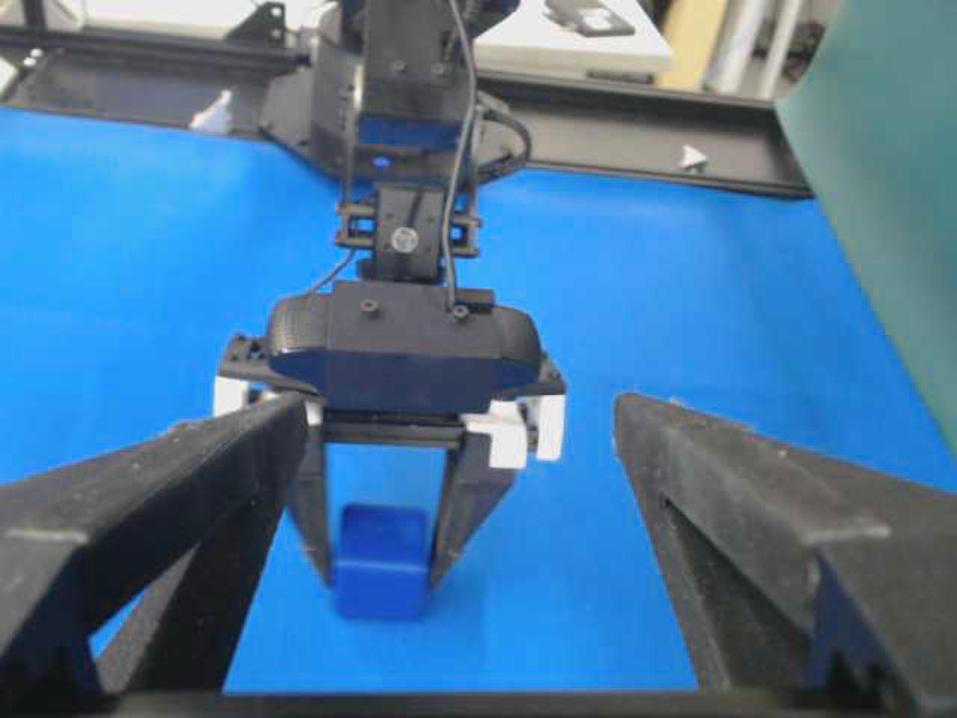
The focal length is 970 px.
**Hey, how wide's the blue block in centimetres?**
4.0

